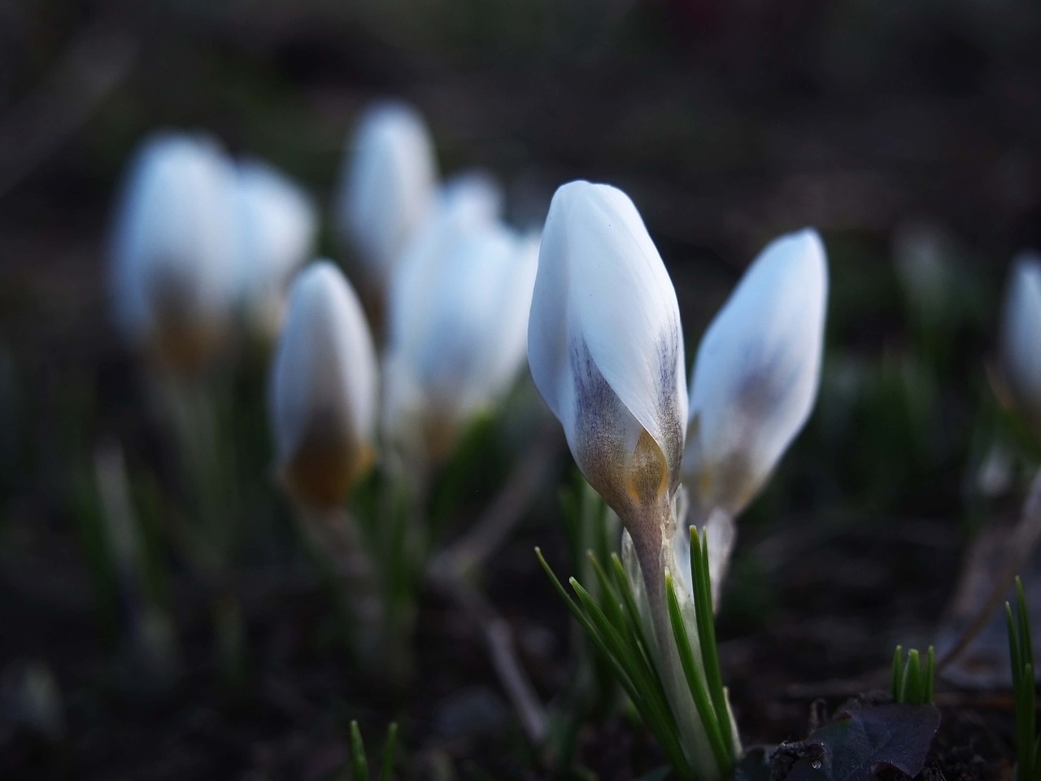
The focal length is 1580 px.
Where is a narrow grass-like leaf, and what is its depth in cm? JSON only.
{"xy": [709, 636], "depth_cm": 23.7}
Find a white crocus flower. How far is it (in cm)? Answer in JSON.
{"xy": [612, 356], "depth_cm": 23.3}
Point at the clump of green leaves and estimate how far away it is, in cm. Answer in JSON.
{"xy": [913, 676], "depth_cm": 24.3}
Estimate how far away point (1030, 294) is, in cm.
33.4
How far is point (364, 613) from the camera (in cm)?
34.2
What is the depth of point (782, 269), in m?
0.27
